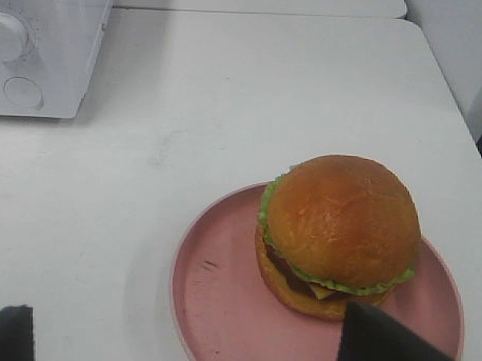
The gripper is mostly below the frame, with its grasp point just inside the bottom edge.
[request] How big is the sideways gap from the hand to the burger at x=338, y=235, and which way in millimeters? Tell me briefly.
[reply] 93 millimetres right, more or less.
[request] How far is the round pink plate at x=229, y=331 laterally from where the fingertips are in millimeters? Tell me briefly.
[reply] Best guess: 35 millimetres right.
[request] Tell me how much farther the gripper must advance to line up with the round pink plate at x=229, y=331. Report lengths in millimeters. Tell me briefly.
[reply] Approximately 218 millimetres.
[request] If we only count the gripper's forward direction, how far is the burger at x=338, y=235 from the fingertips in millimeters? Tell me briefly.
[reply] The burger at x=338, y=235: 183 millimetres.
